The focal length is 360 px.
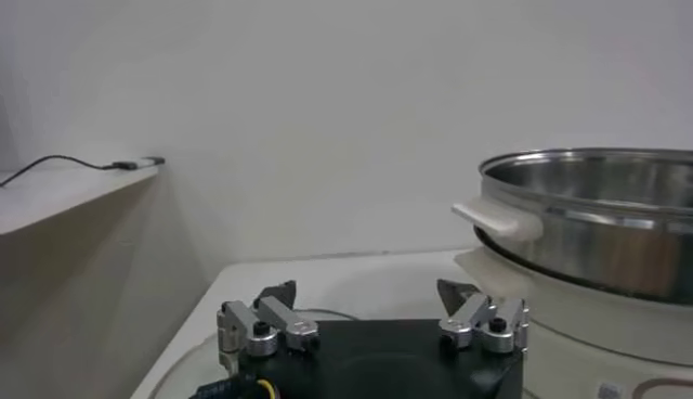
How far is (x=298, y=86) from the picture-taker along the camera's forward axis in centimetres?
63.0

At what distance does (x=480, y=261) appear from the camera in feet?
1.213

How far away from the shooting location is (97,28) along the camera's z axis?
599mm

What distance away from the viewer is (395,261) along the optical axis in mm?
686

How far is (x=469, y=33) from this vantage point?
0.606 metres

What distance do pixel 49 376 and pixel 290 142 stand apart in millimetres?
774

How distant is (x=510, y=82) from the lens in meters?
0.631

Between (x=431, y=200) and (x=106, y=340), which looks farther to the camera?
(x=106, y=340)

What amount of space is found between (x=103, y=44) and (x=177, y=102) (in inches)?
5.86

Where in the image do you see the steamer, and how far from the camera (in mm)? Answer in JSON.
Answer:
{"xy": [606, 218], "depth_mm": 264}

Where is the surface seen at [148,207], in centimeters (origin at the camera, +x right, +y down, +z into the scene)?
(-39.3, 0.9, 69.2)

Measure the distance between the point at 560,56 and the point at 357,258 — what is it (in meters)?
0.516

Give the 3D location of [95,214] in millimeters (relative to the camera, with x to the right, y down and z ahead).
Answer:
(-499, 22, 691)

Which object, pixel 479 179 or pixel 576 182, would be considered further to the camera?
pixel 479 179

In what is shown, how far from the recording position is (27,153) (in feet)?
2.160

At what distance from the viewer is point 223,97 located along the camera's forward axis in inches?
24.97

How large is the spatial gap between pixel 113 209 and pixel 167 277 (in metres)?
0.170

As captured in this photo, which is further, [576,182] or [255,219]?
[255,219]
